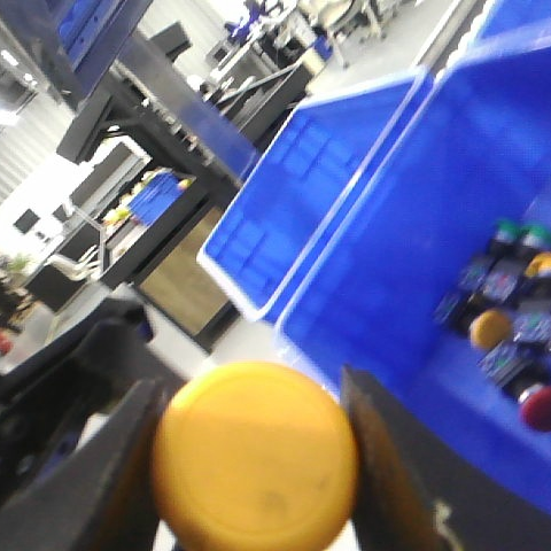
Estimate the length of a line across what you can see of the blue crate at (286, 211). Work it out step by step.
True size: about 32.3 cm
Edge pixels: (230, 296), (374, 83)
Apparent size = sqrt((374 - 230)^2 + (296 - 83)^2) = 257 px
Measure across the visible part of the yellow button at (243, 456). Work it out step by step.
True size: about 3.5 cm
Edge pixels: (154, 456), (356, 456)
Apparent size = 356 - 154 = 202 px
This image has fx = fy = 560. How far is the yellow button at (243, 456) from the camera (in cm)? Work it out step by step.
Distance from the camera = focal length * true size / apparent size = 560 * 3.5 / 202 = 9.7 cm
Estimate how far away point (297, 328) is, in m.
0.548
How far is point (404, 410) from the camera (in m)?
0.095
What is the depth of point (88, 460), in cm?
8.2
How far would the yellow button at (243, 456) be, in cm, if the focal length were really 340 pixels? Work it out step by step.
Distance from the camera = focal length * true size / apparent size = 340 * 3.5 / 202 = 5.9 cm
